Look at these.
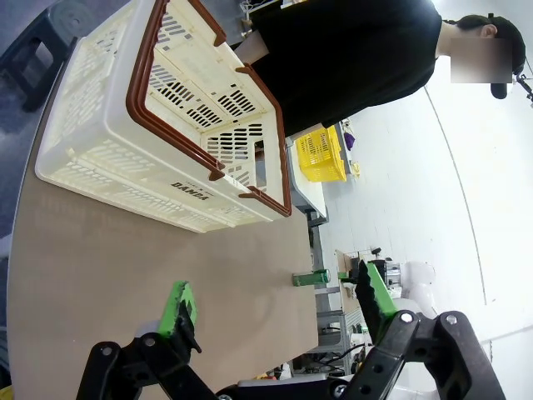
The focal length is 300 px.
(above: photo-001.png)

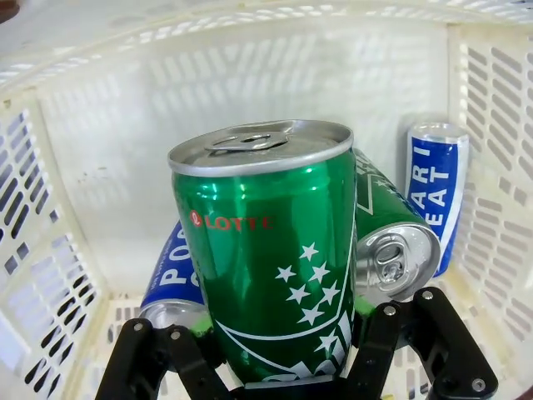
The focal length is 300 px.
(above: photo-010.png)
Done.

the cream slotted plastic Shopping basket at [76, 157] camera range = 229 mm
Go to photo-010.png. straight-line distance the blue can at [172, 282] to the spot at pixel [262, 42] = 172 mm
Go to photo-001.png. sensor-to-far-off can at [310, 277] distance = 1089 mm
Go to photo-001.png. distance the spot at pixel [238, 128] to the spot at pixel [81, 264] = 442 mm
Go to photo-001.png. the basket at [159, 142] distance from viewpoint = 266 mm
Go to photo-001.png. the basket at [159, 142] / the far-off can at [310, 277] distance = 923 mm
